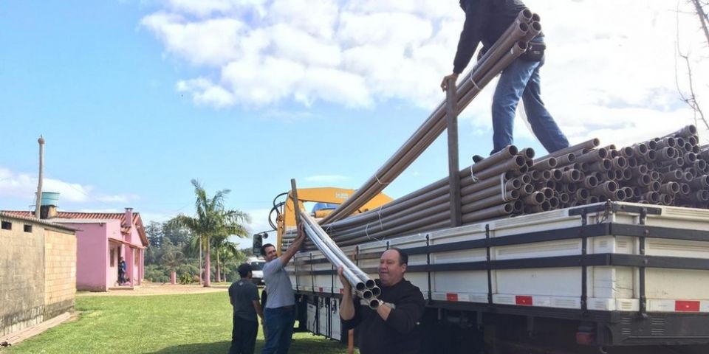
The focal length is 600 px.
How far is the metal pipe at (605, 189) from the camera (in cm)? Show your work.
Edges: (592, 190), (615, 195)
Physical size ≈ 16.5 cm
Apparent size = √((615 - 592)² + (195 - 190)²) = 24 px
Distance from the camera = focal length × physical size / apparent size = 600 × 16.5 / 24 = 412.5 cm
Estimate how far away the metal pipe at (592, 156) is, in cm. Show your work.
Edges: (576, 161), (607, 151)
Physical size ≈ 23.1 cm
Apparent size = √((607 - 576)² + (161 - 151)²) = 33 px
Distance from the camera = focal length × physical size / apparent size = 600 × 23.1 / 33 = 420.0 cm
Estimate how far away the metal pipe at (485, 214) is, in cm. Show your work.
Edges: (462, 221), (514, 207)
Physical size ≈ 39.8 cm
Apparent size = √((514 - 462)² + (221 - 207)²) = 54 px
Distance from the camera = focal length × physical size / apparent size = 600 × 39.8 / 54 = 442.2 cm
